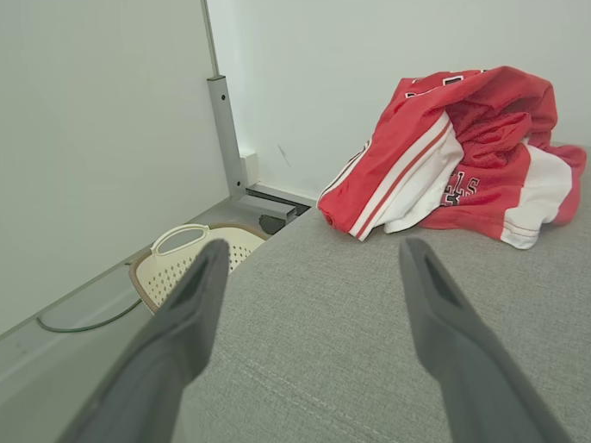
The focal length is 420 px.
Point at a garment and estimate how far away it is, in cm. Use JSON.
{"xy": [463, 159], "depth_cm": 39.1}
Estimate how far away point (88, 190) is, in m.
0.771
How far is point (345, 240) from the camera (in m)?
0.389
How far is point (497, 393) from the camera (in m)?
0.072
